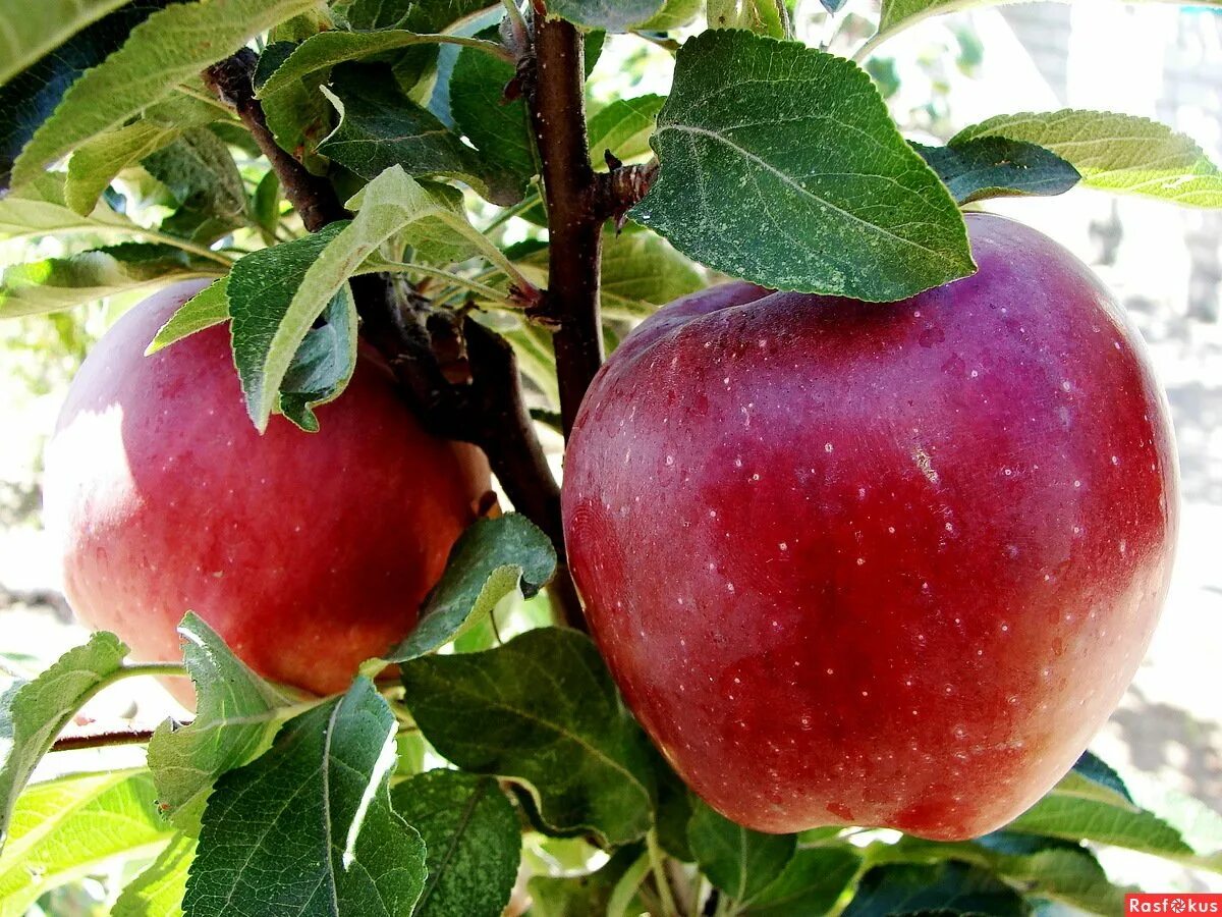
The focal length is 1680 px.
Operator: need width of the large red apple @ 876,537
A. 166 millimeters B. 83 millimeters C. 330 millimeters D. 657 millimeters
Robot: B
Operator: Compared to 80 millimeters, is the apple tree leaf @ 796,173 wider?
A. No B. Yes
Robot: A
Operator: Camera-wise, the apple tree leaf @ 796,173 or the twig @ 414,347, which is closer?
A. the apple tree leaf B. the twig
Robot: A
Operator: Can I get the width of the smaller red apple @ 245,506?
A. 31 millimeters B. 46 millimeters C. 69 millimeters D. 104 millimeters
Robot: C
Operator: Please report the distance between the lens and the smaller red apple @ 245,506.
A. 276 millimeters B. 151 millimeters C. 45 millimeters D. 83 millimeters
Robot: A
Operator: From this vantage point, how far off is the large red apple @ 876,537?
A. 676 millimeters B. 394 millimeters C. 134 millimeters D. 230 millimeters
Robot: D
